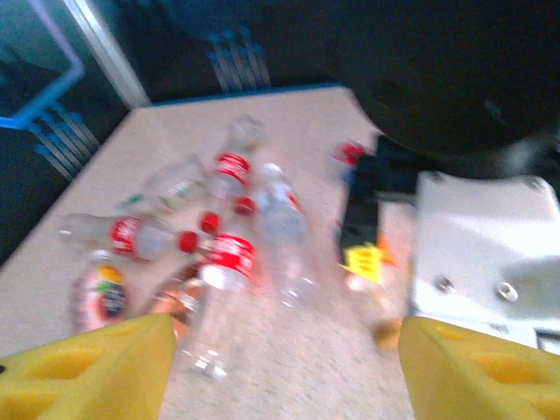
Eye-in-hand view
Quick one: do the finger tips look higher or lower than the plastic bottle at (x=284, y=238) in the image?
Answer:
lower
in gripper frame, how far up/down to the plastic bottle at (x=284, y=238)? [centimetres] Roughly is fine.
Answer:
14 down
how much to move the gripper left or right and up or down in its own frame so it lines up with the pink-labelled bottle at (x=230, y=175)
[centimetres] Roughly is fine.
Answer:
8 to the left, 12 down
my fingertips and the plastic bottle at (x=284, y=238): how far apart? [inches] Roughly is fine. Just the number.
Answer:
12
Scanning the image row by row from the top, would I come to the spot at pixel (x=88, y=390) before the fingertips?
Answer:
no
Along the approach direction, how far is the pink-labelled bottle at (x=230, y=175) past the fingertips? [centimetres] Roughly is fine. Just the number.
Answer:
42
